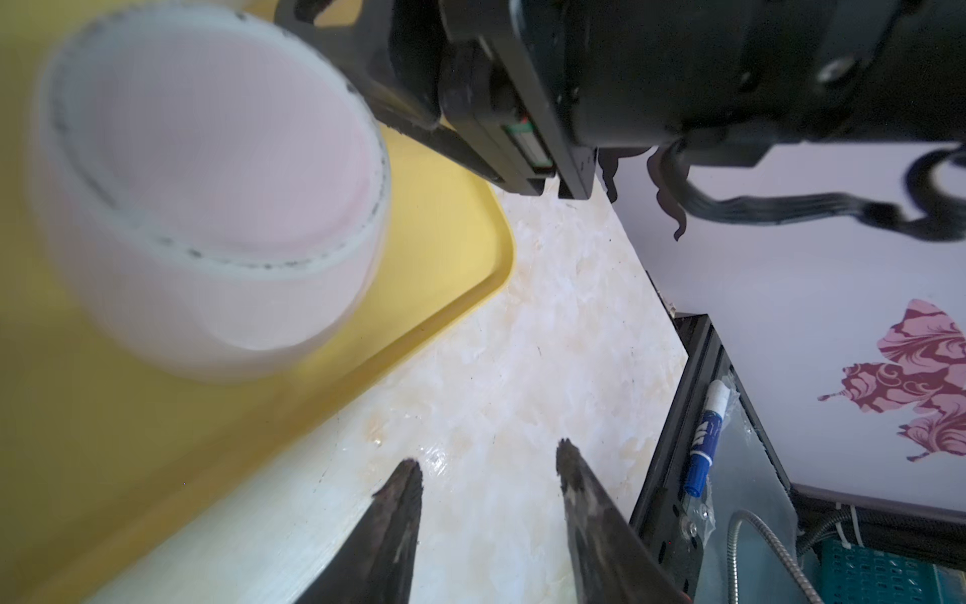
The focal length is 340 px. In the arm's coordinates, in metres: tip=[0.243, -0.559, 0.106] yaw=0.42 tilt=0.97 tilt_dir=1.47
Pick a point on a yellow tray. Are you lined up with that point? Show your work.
Yellow tray: pixel (126, 445)
Spot straight below the gripper: (375, 454)
Gap right in the picture ≈ -0.087 m
Gap up in the picture ≈ 0.008 m
Picture right, in the arm's axes = (cos(yaw), sin(yaw)) = (cos(0.42), sin(0.42)) = (0.913, 0.408)
Picture up, in the arm's axes = (-sin(yaw), cos(yaw)) = (-0.408, 0.913)
Move = gap right * picture right + gap up * picture up = -0.087 * (0.913, 0.408) + 0.008 * (-0.408, 0.913) = (-0.083, -0.028) m
Target = tip + move = (0.243, -0.559) + (-0.083, -0.028) = (0.160, -0.587) m
Distance to move = sqrt((-0.083)^2 + (-0.028)^2) = 0.088 m
Lined up (within 0.02 m)? 0.088 >= 0.02, so no
